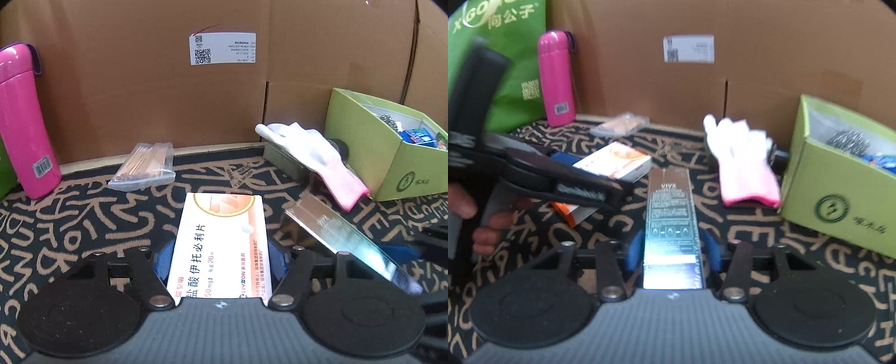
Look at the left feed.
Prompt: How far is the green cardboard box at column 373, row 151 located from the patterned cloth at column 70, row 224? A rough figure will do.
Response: 34 cm

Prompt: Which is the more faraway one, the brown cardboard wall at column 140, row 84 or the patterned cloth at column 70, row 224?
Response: the brown cardboard wall

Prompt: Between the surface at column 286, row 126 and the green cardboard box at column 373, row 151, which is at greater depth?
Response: the surface at column 286, row 126

